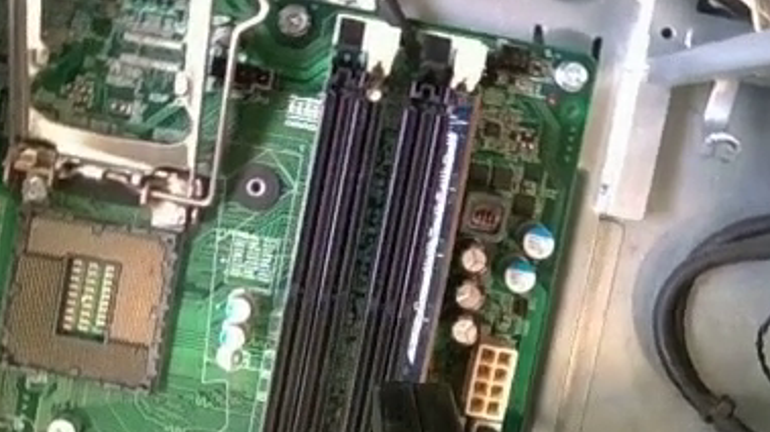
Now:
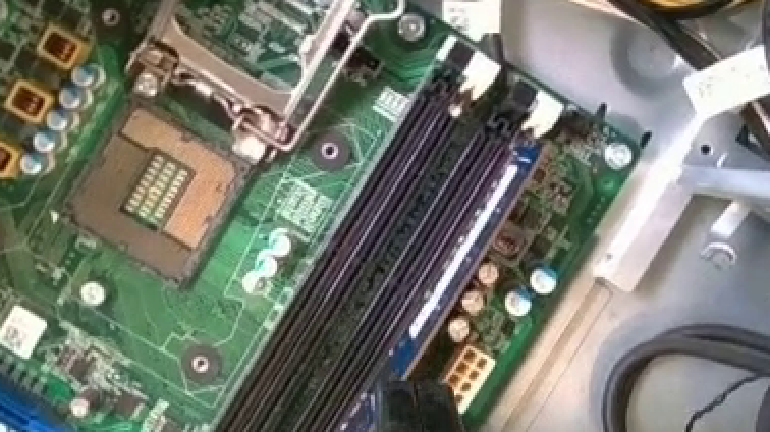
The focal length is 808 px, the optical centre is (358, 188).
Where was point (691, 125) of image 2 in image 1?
[641, 12]
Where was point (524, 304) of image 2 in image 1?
[527, 277]
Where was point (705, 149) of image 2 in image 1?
[667, 33]
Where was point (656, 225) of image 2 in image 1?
[643, 135]
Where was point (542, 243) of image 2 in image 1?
[525, 201]
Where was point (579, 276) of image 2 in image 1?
[580, 221]
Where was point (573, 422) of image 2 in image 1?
[632, 380]
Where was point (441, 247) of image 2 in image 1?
[413, 247]
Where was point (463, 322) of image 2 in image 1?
[466, 322]
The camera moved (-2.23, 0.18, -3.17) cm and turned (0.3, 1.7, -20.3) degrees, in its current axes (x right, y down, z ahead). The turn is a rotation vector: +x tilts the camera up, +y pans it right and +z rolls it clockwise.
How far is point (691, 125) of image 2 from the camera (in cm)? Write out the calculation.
Same point in image 1: (641, 12)
Lens distortion: small
Without the rotation = (641, 12) rotated by (-0.3, -1.7, 20.3) degrees = (657, 122)
Parallax in x = 657 − 691 = -34 px
Pixels from centre = 657 − 358 = 299 px
Depth = (focal length × move right − pixels from centre × move ahead) ÷ parallax = (808 × (-2.23) − 299 × (-3.17)) ÷ (-34) = (-1801.84 − (-947.83)) ÷ (-34) = -854.01 ÷ (-34) = 25.1 cm
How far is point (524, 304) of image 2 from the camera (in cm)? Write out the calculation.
Same point in image 1: (527, 277)
Lens distortion: small
Without the rotation = (527, 277) rotated by (-0.3, -1.7, 20.3) degrees = (461, 329)
Parallax in x = 461 − 524 = -63 px
Pixels from centre = 461 − 358 = 103 px
Depth = (focal length × move right − pixels from centre × move ahead) ÷ parallax = (808 × (-2.23) − 103 × (-3.17)) ÷ (-63) = (-1801.84 − (-326.51)) ÷ (-63) = -1475.33 ÷ (-63) = 23.4 cm
